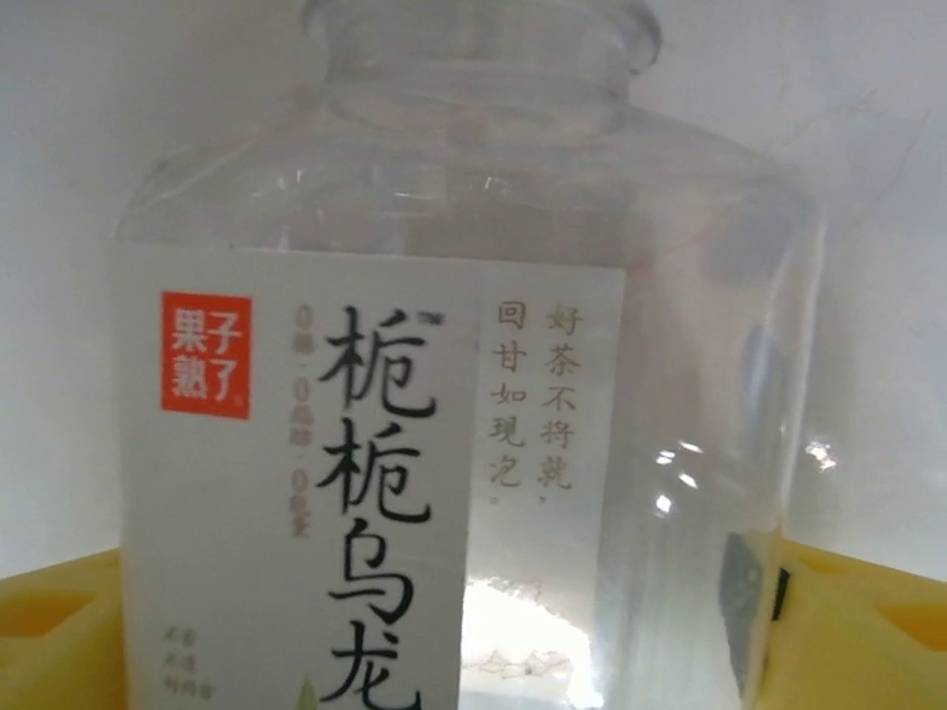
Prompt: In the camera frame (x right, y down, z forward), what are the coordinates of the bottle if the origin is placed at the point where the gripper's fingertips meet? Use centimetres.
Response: (-0.2, -3.6, -4.2)

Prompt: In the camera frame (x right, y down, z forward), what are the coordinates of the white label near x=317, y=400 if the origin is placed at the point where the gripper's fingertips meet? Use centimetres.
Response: (-1.5, -3.0, -4.1)

